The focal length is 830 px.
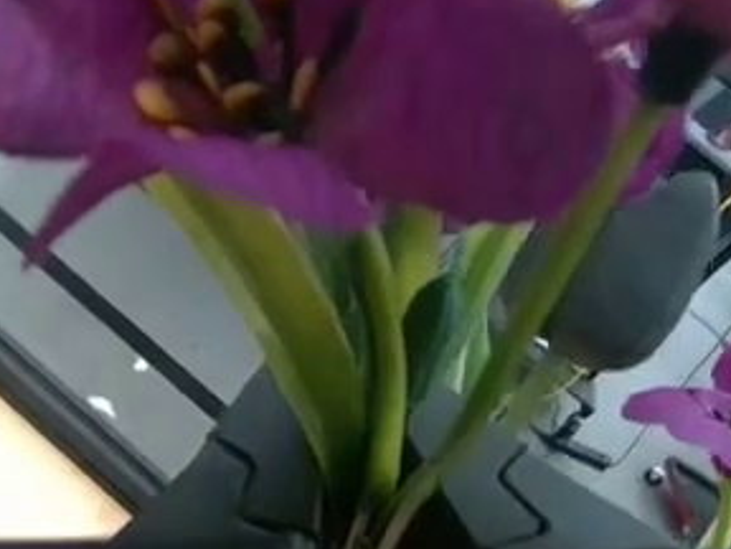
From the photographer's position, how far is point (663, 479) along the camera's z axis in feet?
10.229

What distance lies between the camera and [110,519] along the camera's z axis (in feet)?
1.387

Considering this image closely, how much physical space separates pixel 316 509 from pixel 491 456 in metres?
0.018

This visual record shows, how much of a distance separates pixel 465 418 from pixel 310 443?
0.049 feet

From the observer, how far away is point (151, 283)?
6.608 feet

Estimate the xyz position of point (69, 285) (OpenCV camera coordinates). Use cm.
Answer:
(-67.6, 2.7, 181.2)

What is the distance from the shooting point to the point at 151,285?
200.6 centimetres

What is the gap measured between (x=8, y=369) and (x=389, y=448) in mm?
399

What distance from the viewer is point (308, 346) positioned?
0.079 metres

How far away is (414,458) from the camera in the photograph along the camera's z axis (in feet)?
0.255

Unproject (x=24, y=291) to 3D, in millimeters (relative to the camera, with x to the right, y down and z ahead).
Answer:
(-737, 37, 1699)

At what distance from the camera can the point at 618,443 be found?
10.178 feet

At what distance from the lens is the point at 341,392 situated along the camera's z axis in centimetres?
8.1

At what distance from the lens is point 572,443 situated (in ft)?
9.543

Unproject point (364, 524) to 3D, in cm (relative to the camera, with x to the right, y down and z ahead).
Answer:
(0.0, 2.4, 8.1)
